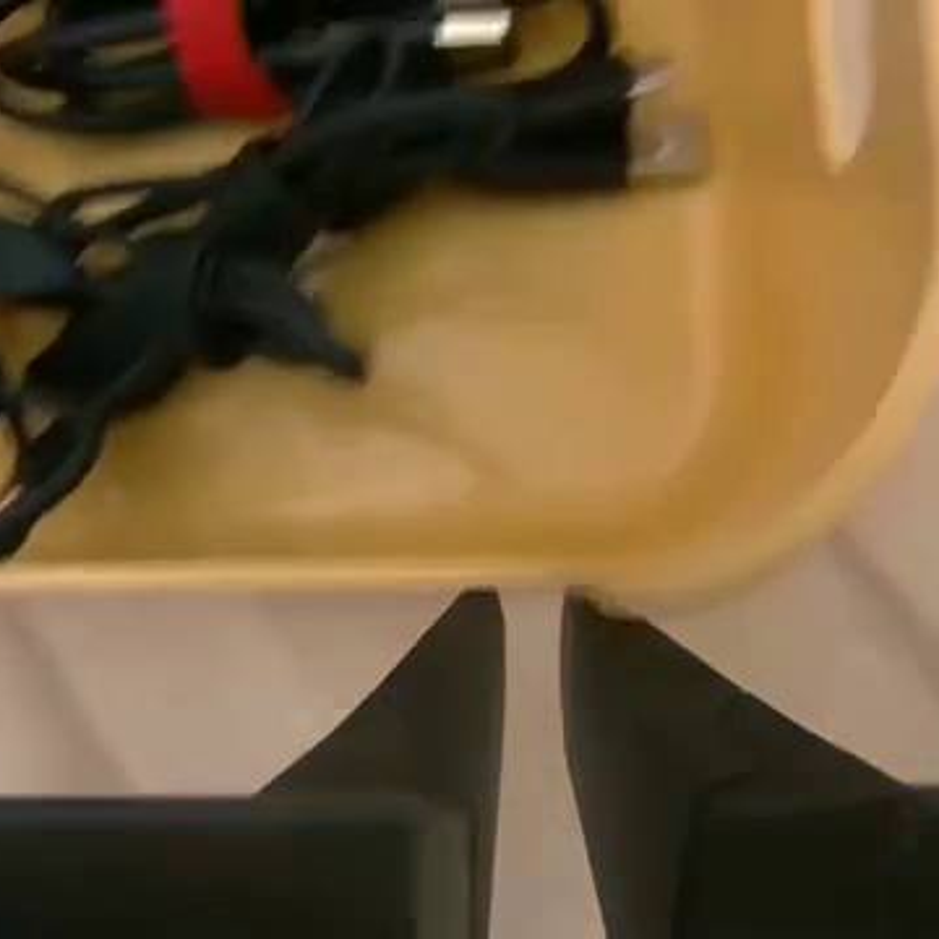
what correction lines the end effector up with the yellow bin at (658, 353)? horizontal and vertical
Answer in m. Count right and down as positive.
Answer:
[+0.026, -0.023]
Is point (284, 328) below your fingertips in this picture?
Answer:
no
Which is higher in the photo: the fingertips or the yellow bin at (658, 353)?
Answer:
the yellow bin at (658, 353)
